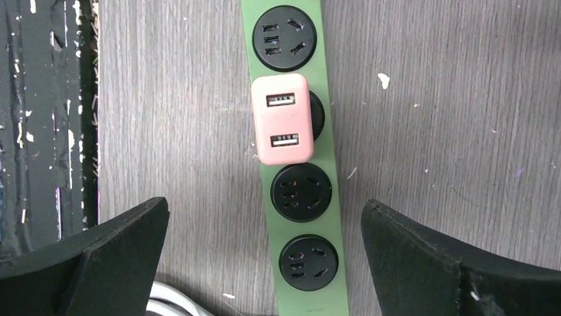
Is the green power strip seen at (314,310) close enough for the gripper's fingertips, given they can travel 6 inches at most? Yes
Is it at most 1 inch in a straight line from the gripper's fingertips to the pink plug seen at (280,91)? No
